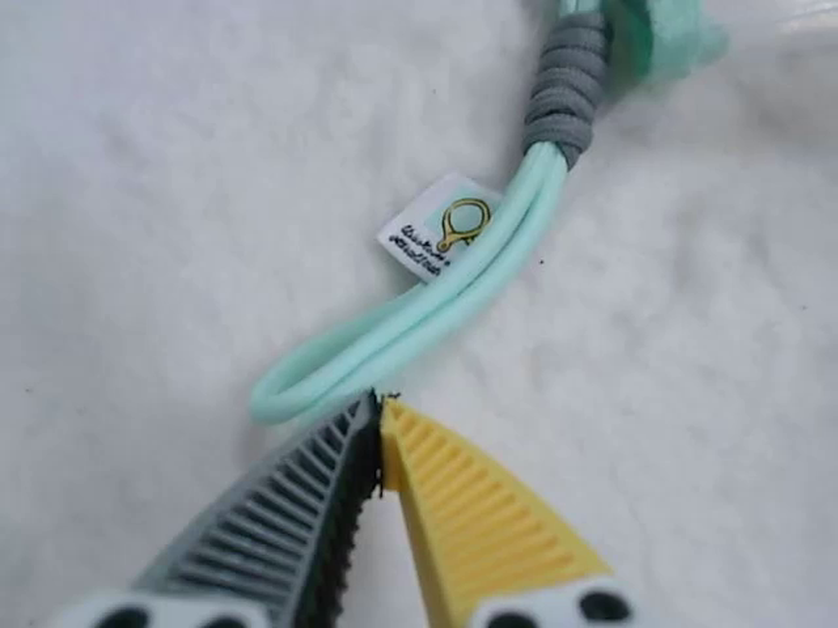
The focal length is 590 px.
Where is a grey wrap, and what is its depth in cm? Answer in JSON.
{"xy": [571, 85], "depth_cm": 16.1}
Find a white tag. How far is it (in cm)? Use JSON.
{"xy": [440, 229], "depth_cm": 16.7}
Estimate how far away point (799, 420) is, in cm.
14.6
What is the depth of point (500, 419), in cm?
15.6
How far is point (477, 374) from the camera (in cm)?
15.9
